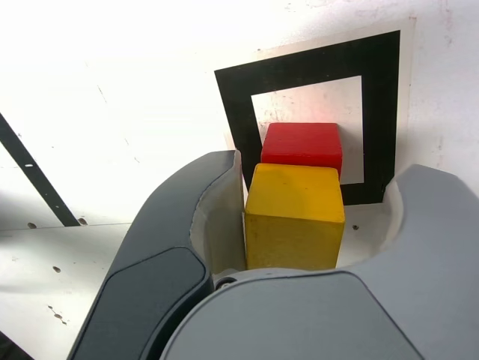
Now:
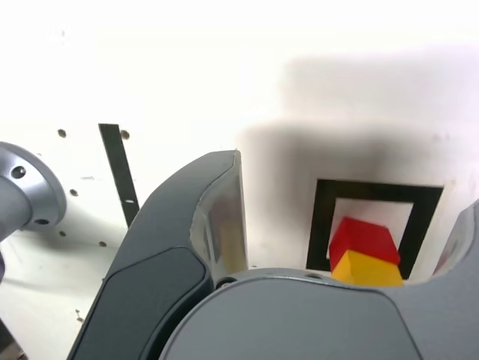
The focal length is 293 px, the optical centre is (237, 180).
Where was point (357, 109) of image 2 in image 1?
out of view
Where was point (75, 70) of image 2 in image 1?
out of view
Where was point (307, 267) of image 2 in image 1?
hidden
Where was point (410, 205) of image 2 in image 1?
[358, 78]
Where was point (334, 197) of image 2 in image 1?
[248, 96]
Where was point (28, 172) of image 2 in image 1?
out of view
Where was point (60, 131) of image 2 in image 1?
out of view
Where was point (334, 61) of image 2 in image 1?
out of view
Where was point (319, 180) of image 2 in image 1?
[217, 72]
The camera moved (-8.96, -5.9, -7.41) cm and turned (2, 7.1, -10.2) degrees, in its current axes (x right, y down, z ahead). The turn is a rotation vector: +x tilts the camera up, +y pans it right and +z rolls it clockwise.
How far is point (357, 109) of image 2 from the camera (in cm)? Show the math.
In image 1: out of view, so can't triangulate
Depth ≈ 21.0 cm
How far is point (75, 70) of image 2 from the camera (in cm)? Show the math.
In image 1: out of view, so can't triangulate
Depth ≈ 23.4 cm
